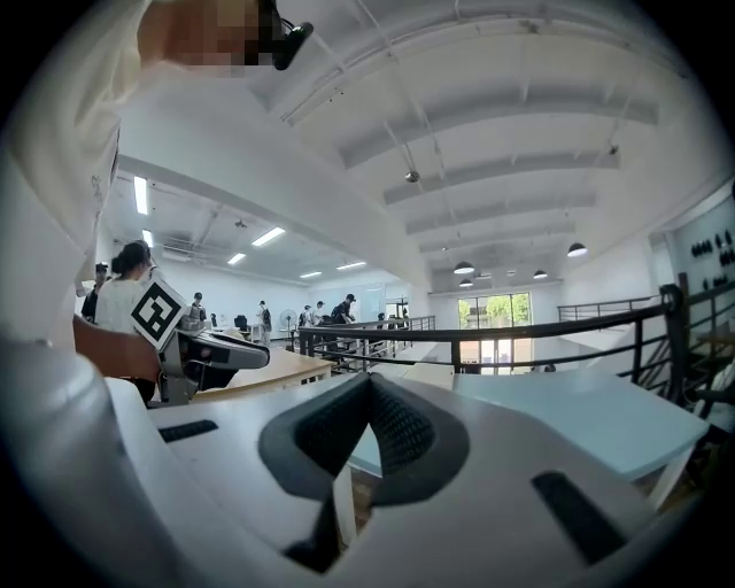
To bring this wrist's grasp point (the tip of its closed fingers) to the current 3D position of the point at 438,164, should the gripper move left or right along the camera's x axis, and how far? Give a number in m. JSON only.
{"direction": "right", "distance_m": 1.316}

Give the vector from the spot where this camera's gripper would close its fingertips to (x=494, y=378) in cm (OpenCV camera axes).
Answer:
(69.2, 42.6, 65.8)

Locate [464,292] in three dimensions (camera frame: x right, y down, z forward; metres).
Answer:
(3.423, 0.056, 5.738)

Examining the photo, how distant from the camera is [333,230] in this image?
235.7cm

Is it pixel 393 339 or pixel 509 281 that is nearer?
pixel 393 339

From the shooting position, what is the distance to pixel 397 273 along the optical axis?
14.129 feet

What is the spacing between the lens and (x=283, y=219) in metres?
1.75

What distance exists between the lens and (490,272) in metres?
5.48

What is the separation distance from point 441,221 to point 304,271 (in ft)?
16.28

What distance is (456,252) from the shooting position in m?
6.01

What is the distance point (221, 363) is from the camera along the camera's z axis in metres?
0.17

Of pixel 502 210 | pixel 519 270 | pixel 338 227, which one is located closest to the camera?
pixel 338 227

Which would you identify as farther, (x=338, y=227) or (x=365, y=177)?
(x=365, y=177)

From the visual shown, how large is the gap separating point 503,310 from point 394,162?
18.934 ft

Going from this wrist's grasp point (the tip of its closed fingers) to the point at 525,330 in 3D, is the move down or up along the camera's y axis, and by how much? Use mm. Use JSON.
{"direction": "down", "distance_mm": 184}

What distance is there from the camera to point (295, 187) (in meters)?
1.81

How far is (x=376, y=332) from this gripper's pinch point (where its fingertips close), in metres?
1.27

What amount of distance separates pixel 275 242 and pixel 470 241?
21.077 ft

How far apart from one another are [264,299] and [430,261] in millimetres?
6615

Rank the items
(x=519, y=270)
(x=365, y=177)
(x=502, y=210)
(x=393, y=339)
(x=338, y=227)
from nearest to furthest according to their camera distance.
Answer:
(x=393, y=339) < (x=338, y=227) < (x=365, y=177) < (x=502, y=210) < (x=519, y=270)

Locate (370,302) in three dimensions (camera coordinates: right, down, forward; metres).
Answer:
(0.050, 0.381, 5.510)

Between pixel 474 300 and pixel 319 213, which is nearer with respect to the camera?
pixel 319 213

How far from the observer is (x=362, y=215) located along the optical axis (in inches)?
119.58

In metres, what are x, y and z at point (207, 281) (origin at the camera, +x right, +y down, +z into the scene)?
(-5.595, -0.304, 4.717)

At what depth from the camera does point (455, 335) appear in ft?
3.39

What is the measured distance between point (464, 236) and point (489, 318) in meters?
3.00

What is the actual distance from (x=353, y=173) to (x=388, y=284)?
3498mm
